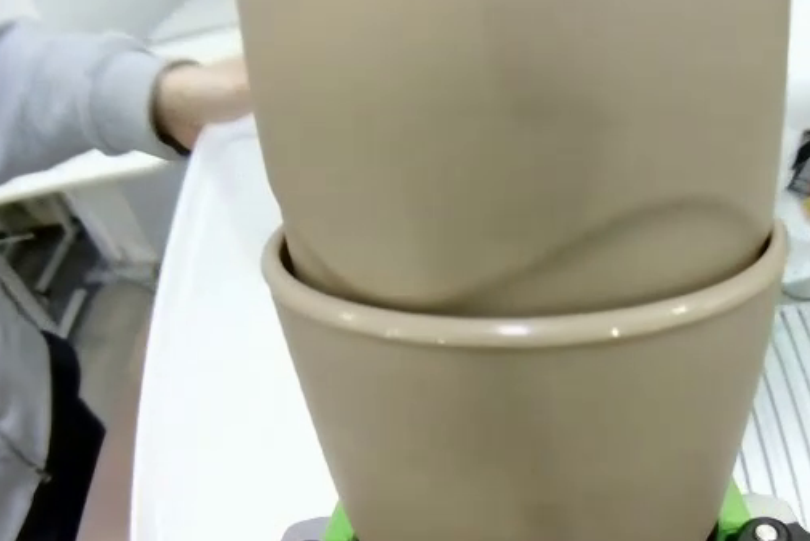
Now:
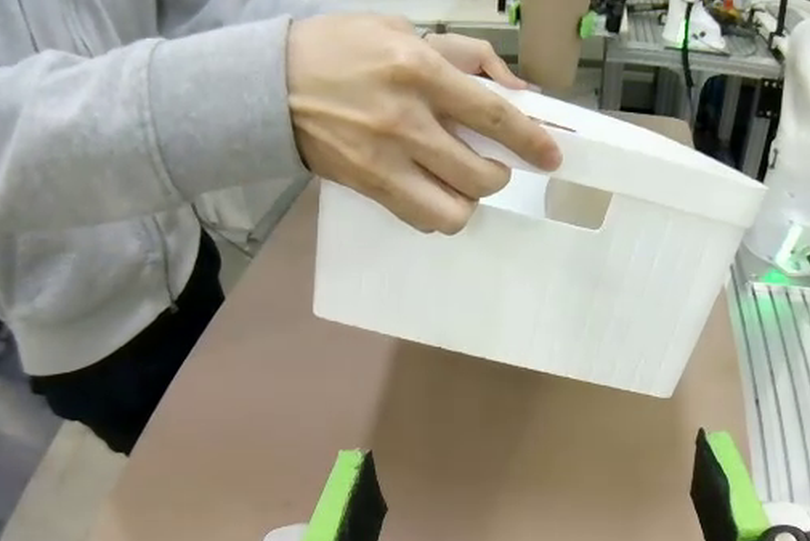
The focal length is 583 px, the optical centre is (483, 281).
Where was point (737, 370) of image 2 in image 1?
hidden
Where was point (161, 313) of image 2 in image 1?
[36, 491]
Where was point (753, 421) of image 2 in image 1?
hidden
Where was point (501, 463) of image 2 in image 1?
out of view
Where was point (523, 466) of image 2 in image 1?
out of view
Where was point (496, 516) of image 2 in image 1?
out of view
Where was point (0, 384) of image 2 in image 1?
out of view
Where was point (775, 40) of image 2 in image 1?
out of view
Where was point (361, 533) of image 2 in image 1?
on the gripper
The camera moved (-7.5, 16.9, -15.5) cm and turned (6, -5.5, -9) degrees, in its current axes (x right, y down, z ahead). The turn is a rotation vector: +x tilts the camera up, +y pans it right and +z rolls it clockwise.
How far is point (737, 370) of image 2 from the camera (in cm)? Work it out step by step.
Match in image 1: hidden, so can't triangulate
Depth by eye ≈ 57.9 cm
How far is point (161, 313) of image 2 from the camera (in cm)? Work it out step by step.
Match in image 1: (36, 491)
Lens distortion: too large to triangulate
Depth by eye ≈ 65.0 cm
